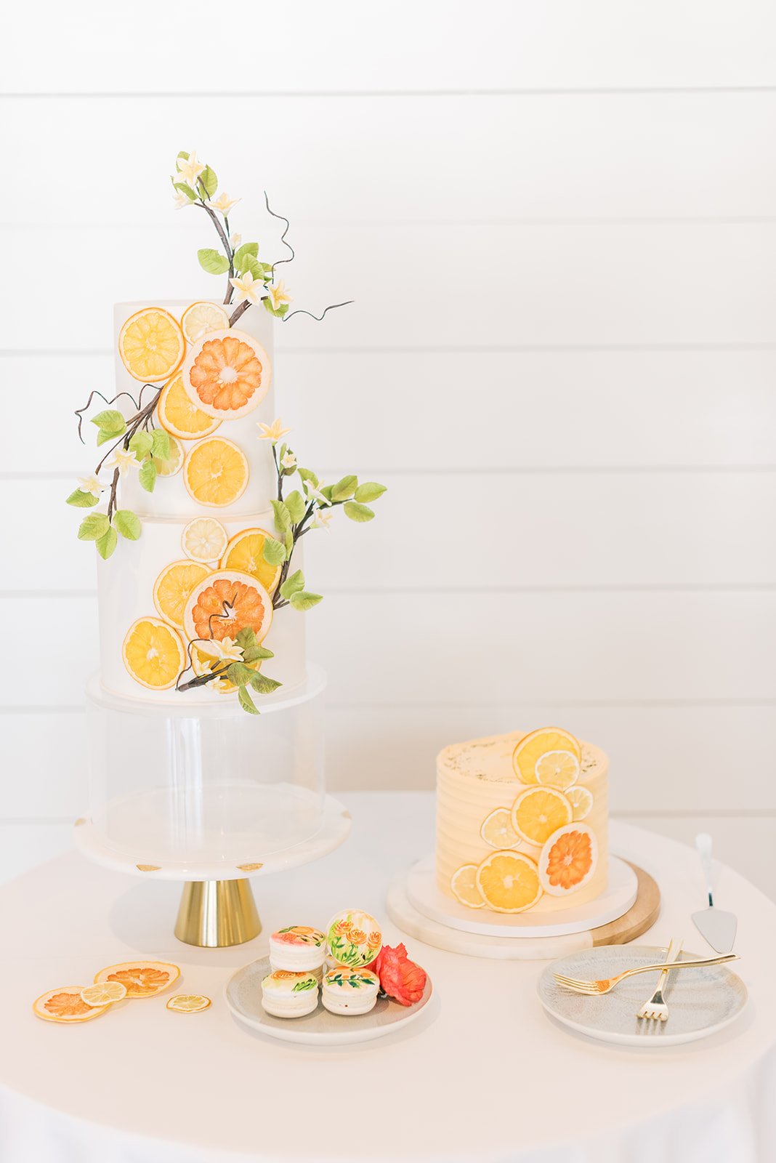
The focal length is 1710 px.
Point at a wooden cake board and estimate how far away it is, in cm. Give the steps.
Pixel: (527, 945)
Edge pixels: (394, 924), (657, 919)
Size in pixels = sqrt((657 - 394)^2 + (924 - 919)^2) = 263 px
Physical size: about 24.4 cm
Depth = focal length * physical size / size in pixels = 1710 * 24.4 / 263 = 158.6 cm
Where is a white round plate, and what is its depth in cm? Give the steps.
Pixel: (530, 919)
Edge pixels: (409, 900), (632, 905)
Size in pixels = sqrt((632 - 409)^2 + (905 - 900)^2) = 223 px
Physical size: about 21.0 cm
Depth = focal length * physical size / size in pixels = 1710 * 21.0 / 223 = 161.0 cm
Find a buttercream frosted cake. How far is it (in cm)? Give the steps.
Pixel: (521, 821)
Edge pixels: (504, 912), (539, 730)
Size in pixels = sqrt((539 - 504)^2 + (912 - 730)^2) = 185 px
Physical size: about 17.3 cm
Depth = focal length * physical size / size in pixels = 1710 * 17.3 / 185 = 159.9 cm
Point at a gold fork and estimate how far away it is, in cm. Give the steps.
Pixel: (639, 969)
Edge pixels: (558, 983), (739, 957)
Size in pixels = sqrt((739 - 558)^2 + (983 - 957)^2) = 183 px
Physical size: about 15.8 cm
Depth = focal length * physical size / size in pixels = 1710 * 15.8 / 183 = 147.6 cm
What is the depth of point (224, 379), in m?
1.55
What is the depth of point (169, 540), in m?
1.55
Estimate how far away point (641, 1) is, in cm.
213.0
